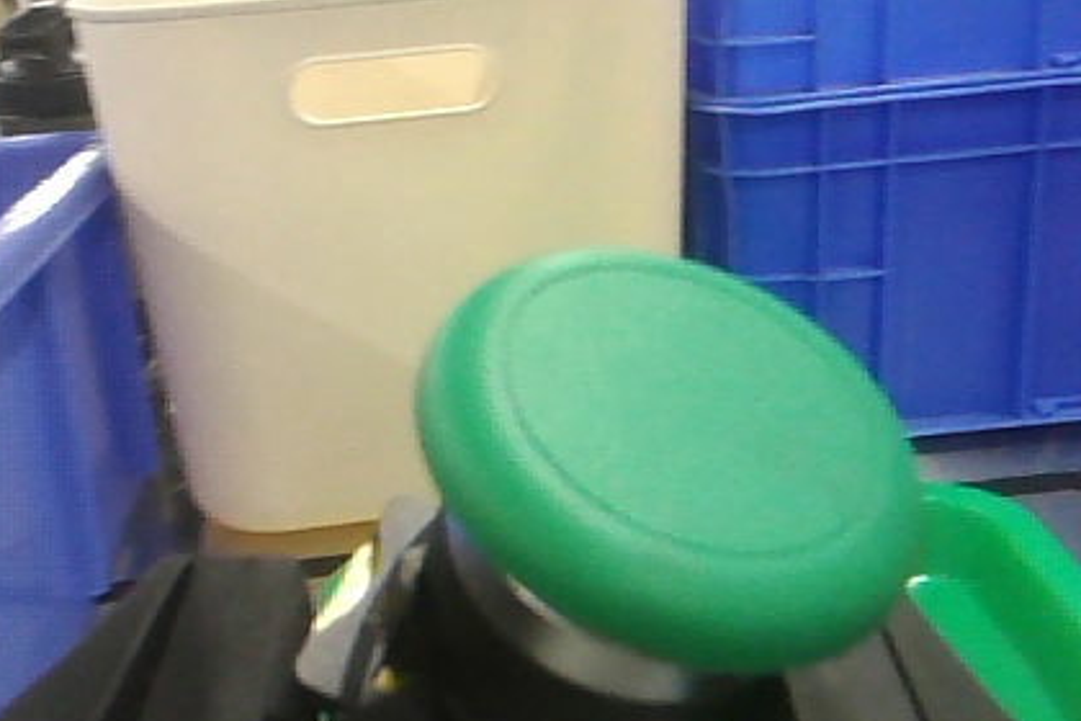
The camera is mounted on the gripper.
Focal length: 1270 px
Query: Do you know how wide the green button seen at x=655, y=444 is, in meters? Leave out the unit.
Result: 0.04
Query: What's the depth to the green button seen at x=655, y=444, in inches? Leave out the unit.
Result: 3
